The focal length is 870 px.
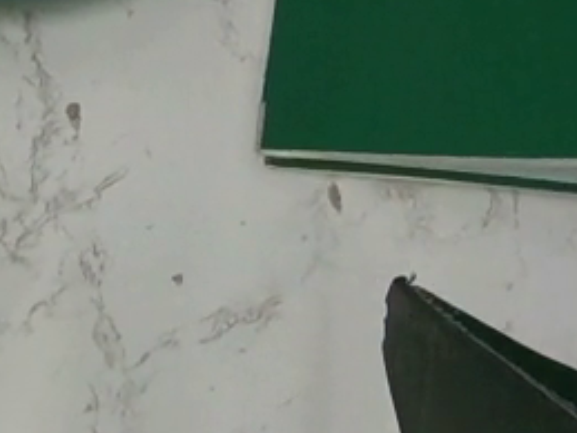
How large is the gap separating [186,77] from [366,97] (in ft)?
0.282

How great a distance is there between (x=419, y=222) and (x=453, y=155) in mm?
34

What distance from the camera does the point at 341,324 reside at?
38.1 cm

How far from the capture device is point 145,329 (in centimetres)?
37.3

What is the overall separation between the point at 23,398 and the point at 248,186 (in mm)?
136

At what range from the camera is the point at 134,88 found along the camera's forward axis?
414mm

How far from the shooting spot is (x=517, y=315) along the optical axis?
39.0cm

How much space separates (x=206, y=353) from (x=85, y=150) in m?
0.111

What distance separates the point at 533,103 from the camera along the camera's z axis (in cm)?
39.0

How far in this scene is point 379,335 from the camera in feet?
1.251

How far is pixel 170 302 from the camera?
37.8 cm

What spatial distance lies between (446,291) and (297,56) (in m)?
0.127

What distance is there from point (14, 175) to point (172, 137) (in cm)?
7.6

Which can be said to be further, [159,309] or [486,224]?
[486,224]

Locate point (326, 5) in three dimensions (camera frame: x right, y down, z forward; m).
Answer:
(0.017, -0.102, 0.427)

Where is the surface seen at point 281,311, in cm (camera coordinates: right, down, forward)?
(-0.4, 4.0, 38.1)

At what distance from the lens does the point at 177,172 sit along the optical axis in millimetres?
399

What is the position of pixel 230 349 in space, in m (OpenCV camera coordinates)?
(-0.025, 0.056, 0.373)

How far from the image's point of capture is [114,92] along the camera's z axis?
1.350 feet
